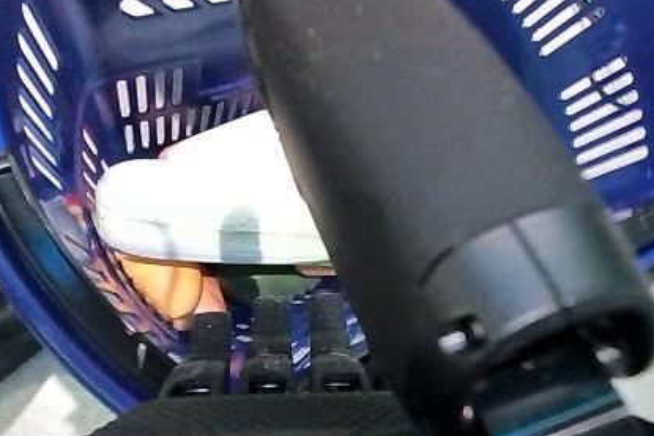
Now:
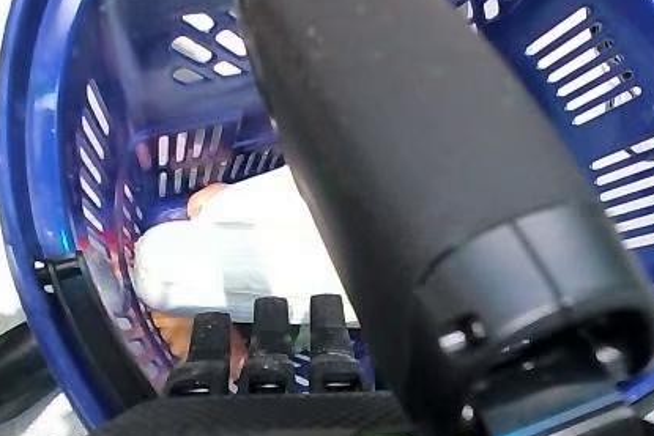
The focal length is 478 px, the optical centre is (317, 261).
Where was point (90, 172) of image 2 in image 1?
[39, 105]
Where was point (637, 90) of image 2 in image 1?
[600, 11]
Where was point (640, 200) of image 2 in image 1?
[608, 125]
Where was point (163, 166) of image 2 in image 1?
[125, 117]
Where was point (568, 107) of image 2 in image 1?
[534, 38]
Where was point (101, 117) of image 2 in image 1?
[46, 48]
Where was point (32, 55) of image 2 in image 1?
out of view
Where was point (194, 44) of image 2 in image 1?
out of view
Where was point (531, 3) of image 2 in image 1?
out of view
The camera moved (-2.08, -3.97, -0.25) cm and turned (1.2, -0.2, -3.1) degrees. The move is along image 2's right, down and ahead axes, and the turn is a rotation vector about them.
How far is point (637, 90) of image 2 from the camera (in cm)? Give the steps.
Match in image 1: (600, 11)
Lens distortion: small
Without the rotation = (600, 11) rotated by (-1.2, 0.2, 3.1) degrees = (612, 39)
Disparity in y = 39 - 90 = -51 px
Pixels from centre = 39 - 261 = -222 px
Depth = (focal length · move down - pixels from centre · move ahead) / disparity = (478 · (-3.97) - (-222) · (-0.25)) / (-51) = (-1897.66 - 55.5) / (-51) = -1953.16 / (-51) = 38.3 cm
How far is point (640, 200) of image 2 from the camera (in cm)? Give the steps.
Match in image 1: (608, 125)
Lens distortion: small
Without the rotation = (608, 125) rotated by (-1.2, 0.2, 3.1) degrees = (615, 151)
Disparity in y = 151 - 200 = -49 px
Pixels from centre = 151 - 261 = -110 px
Depth = (focal length · move down - pixels from centre · move ahead) / disparity = (478 · (-3.97) - (-110) · (-0.25)) / (-49) = (-1897.66 - 27.5) / (-49) = -1925.16 / (-49) = 39.3 cm
